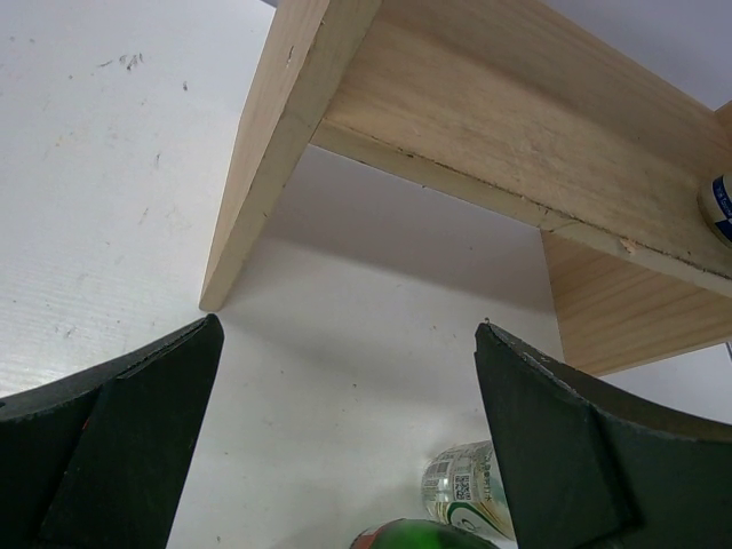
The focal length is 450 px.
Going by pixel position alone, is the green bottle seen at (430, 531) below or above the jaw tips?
Below.
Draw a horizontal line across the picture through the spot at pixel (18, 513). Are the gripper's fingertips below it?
No.
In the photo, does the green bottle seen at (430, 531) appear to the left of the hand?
No.
